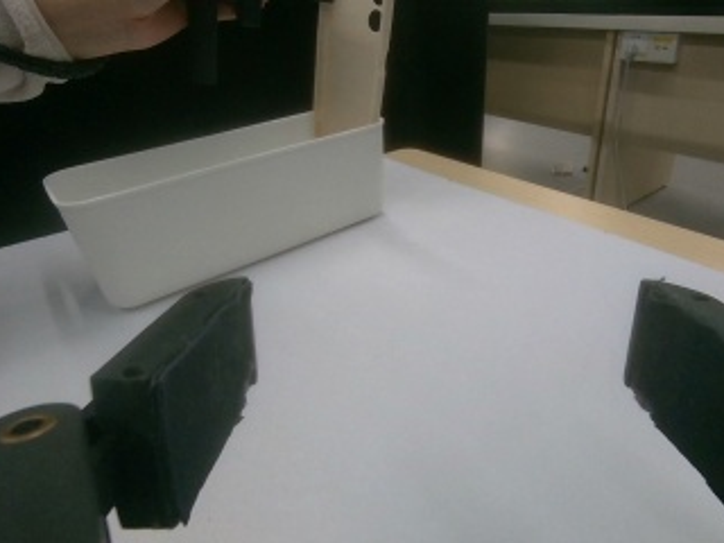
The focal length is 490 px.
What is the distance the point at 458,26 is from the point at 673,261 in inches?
42.80

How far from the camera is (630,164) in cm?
178.8

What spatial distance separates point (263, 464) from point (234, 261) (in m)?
0.21

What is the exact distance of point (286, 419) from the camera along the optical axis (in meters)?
0.28

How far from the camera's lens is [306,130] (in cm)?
51.3

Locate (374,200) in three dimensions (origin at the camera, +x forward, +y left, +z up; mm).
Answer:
(480, -13, 70)

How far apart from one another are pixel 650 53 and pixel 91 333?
166.2 centimetres

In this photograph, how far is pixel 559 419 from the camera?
0.26 metres

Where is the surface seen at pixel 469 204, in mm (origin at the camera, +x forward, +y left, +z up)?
(506, -113, 70)

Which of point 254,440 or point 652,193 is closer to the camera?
point 254,440

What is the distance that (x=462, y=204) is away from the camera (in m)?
0.51

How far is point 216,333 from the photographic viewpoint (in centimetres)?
8.3

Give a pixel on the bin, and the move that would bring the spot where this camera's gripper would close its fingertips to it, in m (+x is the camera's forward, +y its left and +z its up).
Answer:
(222, 204), offset (0.282, 0.125, 0.061)

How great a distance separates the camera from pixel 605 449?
23.6 cm

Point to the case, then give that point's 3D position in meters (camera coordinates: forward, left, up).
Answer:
(354, 69), at (0.451, 0.006, 0.186)

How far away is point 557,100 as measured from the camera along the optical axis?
174.0 centimetres

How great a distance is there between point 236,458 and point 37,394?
5.98 inches

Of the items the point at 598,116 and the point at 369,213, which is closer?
the point at 369,213

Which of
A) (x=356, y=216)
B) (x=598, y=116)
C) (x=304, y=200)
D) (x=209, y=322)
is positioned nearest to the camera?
(x=209, y=322)
